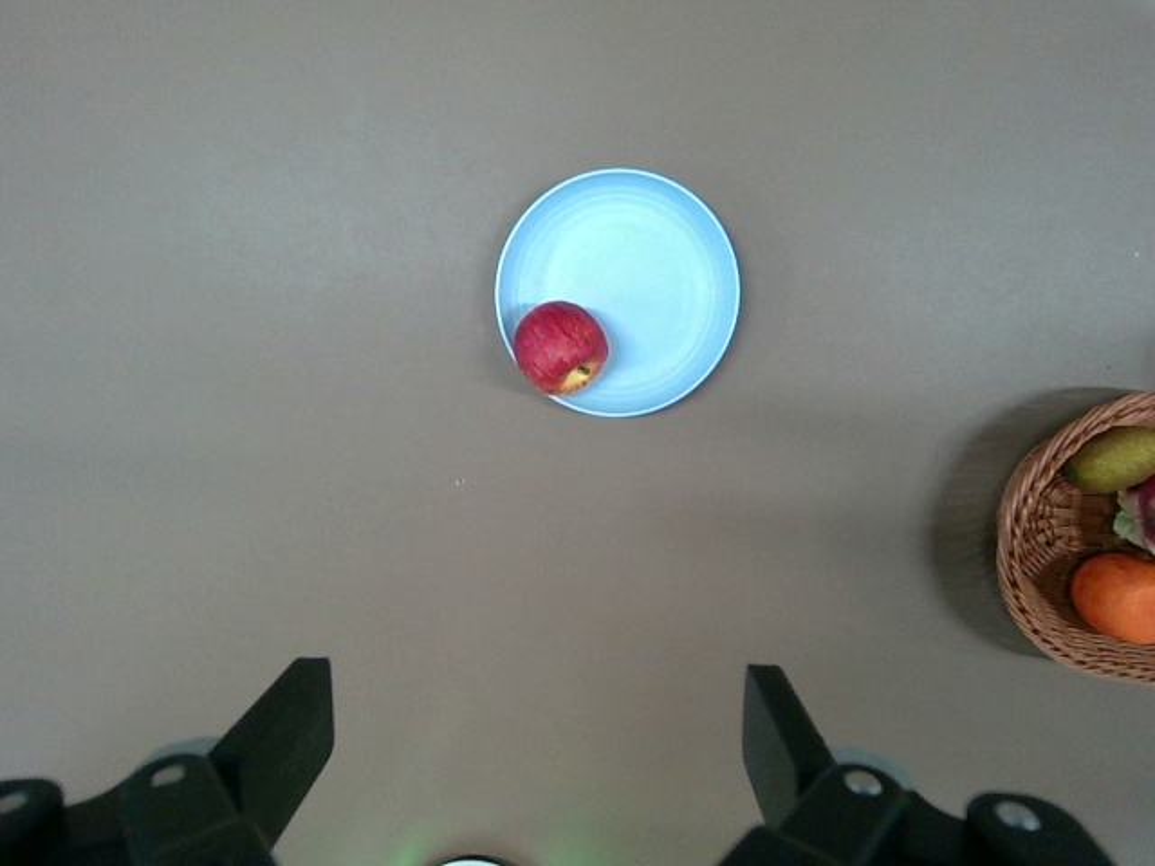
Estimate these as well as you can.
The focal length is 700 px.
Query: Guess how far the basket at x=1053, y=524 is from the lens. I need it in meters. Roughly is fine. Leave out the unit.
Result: 0.60
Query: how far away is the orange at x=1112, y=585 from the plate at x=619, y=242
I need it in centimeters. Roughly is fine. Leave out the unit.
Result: 49
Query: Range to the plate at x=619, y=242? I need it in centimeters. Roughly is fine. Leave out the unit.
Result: 58
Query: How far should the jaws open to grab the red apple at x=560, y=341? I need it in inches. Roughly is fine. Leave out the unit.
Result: 3
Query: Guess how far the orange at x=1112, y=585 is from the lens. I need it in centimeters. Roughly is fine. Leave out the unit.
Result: 56
